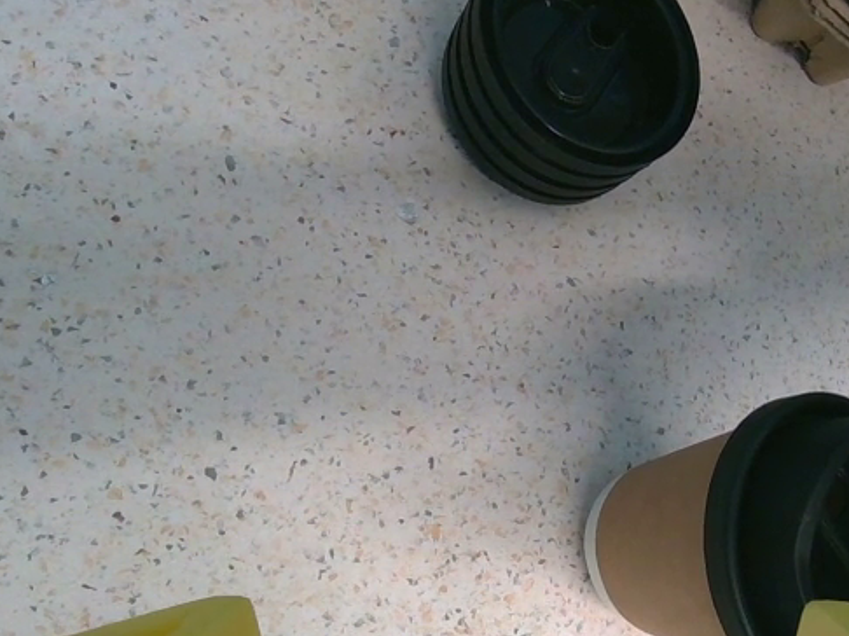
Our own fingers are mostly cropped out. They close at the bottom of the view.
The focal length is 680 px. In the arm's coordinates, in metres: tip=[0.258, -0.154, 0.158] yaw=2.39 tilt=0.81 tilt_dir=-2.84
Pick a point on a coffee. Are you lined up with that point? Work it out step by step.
Coffee: at (779, 551)
Going straight down, the gripper lands at: (317, 571)
Gap right in the picture ≈ 0.094 m
Gap up in the picture ≈ 0.010 m
Picture right, in the arm's axes = (cos(yaw), sin(yaw)) = (cos(2.39), sin(2.39)) = (-0.731, 0.683)
Picture up, in the arm's axes = (-sin(yaw), cos(yaw)) = (-0.683, -0.731)
Move = gap right × picture right + gap up × picture up = 0.094 × (-0.731, 0.683) + 0.010 × (-0.683, -0.731) = (-0.076, 0.057) m
New position = tip + move = (0.258, -0.154) + (-0.076, 0.057) = (0.182, -0.097) m
Distance to move = √((-0.076)² + 0.057²) = 0.095 m
Lined up (within 0.02 m)? 0.095 ≥ 0.02, so no
